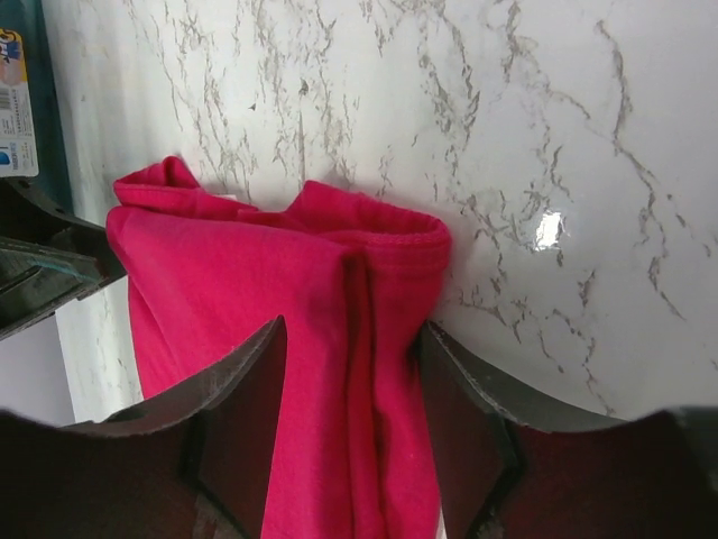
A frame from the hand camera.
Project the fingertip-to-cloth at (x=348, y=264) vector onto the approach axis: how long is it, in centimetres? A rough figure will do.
1 cm

